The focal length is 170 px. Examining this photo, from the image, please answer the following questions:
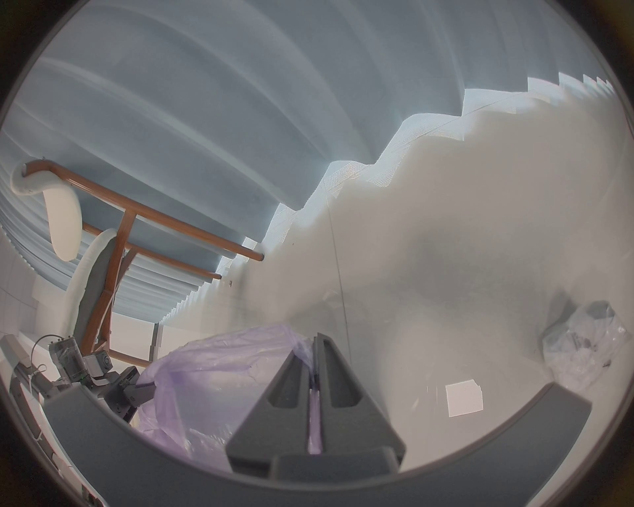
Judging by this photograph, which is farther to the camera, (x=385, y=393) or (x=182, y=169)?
(x=182, y=169)

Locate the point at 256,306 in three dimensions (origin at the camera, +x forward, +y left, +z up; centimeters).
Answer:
(47.4, 17.7, -15.3)

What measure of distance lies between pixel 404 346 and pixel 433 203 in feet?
0.767

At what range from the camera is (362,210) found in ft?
1.154

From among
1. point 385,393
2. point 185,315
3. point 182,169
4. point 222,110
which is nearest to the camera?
point 385,393

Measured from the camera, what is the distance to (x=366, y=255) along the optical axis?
0.306 m

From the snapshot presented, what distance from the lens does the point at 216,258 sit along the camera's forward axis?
2.274 feet

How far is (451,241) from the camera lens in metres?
0.214

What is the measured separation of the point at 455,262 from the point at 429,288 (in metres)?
0.054

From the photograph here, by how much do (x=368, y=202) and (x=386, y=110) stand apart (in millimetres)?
205

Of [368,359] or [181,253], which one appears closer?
[368,359]

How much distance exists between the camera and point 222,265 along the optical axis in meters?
0.730

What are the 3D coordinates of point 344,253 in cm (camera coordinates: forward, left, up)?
(34.0, -5.7, 0.1)

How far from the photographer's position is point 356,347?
25.2cm

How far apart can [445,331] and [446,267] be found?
0.294ft

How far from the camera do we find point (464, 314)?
0.563 feet

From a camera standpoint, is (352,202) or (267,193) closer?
(352,202)

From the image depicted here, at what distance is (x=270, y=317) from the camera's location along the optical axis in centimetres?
41.5

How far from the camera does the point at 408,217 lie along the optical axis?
275 millimetres

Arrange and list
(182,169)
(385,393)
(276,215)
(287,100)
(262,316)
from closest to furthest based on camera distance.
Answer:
(385,393), (287,100), (182,169), (262,316), (276,215)

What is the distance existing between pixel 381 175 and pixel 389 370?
0.378 m

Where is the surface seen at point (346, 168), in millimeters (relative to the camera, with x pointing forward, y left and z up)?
(440, -84, 238)

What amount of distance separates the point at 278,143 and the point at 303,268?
0.286m
